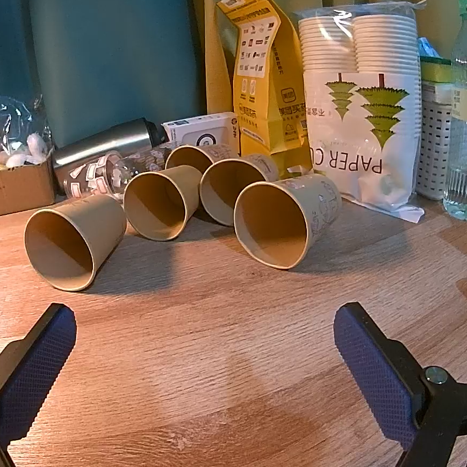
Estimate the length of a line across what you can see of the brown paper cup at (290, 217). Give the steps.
Physical span ≈ 6.8 cm
Edges: (250, 185), (317, 239)
Span in pixels = √((317 - 250)² + (239 - 185)²) = 86 px
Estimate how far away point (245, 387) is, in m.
0.167
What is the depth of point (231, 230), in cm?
33.5
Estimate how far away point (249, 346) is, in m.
0.196
